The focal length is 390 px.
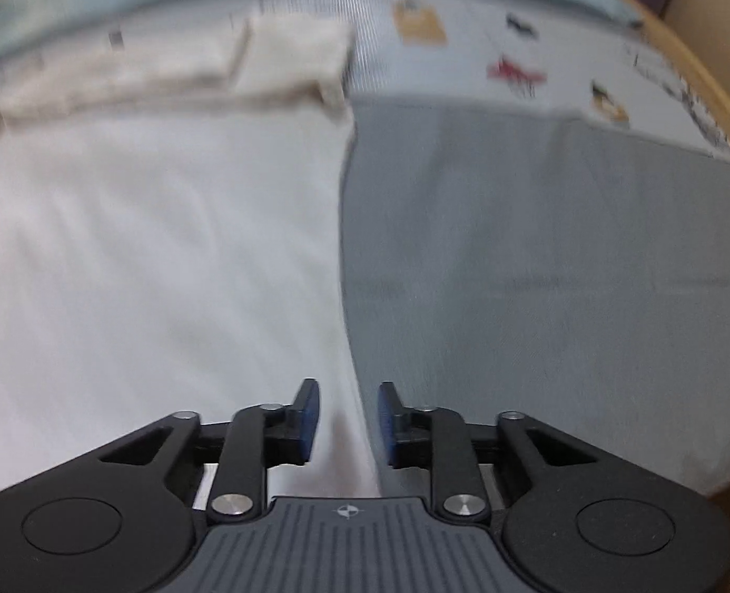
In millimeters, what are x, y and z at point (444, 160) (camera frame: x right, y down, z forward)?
(66, -111, 307)

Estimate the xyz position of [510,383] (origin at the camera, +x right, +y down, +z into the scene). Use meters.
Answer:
(0.090, 0.053, 0.229)

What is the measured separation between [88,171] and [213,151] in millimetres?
126

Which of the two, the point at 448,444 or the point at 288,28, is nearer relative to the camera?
the point at 448,444

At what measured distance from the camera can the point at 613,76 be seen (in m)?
0.43

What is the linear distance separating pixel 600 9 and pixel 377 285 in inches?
32.23

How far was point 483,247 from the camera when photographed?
0.27 m

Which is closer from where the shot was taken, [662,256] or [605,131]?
[662,256]

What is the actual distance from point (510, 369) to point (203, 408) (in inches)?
7.32

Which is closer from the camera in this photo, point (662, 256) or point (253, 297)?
point (253, 297)

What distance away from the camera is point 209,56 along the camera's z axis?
366 millimetres

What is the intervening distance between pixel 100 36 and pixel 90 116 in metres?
0.27

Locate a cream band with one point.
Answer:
(169, 82)

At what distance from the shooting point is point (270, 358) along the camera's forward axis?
8.82 inches

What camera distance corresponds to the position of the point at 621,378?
0.766 feet

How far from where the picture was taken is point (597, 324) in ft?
0.82

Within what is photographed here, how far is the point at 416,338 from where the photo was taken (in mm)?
238

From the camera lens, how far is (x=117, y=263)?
243 mm
